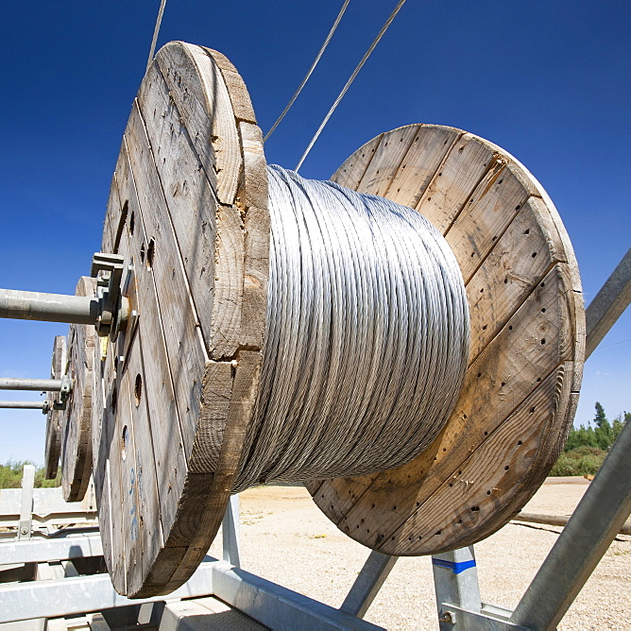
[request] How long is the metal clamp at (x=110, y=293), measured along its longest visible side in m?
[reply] 0.17 m
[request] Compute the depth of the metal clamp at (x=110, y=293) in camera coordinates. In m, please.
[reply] 1.33 m
